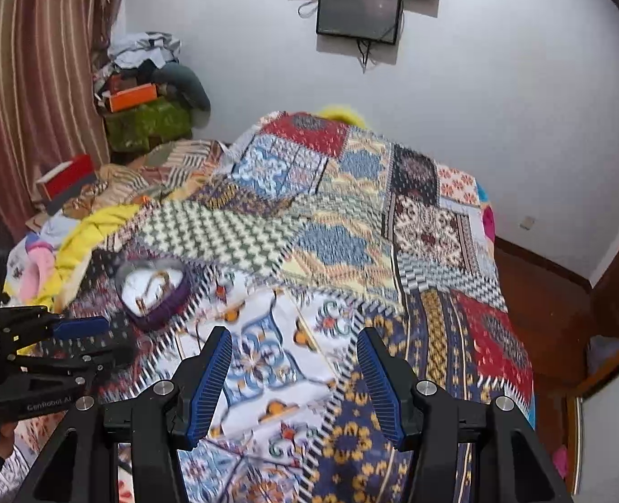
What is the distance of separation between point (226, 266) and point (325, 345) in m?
0.160

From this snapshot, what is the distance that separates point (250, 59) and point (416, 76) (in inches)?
35.94

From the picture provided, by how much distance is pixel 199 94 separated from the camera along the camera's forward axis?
1431mm

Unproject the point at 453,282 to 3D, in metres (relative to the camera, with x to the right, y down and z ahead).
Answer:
(0.260, 0.052, 0.456)

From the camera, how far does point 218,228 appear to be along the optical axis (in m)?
0.414

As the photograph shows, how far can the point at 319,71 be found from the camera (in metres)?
1.270

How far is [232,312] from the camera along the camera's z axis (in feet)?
1.033

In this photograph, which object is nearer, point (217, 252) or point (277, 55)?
point (217, 252)

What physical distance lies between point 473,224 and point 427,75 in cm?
94.9

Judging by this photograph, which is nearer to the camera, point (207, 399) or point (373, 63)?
point (207, 399)

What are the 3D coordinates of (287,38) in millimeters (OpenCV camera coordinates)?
(-93, -1147, 1179)

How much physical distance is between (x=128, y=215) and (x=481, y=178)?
1.634m

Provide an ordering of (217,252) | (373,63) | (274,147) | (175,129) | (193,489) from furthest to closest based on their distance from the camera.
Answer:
(175,129), (373,63), (274,147), (217,252), (193,489)

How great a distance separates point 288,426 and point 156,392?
0.665 feet

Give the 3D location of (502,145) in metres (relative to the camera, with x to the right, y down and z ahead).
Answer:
(1.042, -0.580, 1.164)

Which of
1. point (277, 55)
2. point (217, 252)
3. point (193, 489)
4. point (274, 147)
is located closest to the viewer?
point (193, 489)

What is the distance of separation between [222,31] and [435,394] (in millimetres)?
1836

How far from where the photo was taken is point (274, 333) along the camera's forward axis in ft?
0.987

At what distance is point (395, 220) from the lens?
0.623 meters

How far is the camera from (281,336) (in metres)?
0.300

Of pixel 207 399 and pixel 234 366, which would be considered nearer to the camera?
pixel 207 399

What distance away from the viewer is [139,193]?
2.640 feet

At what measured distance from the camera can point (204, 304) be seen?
0.327 meters
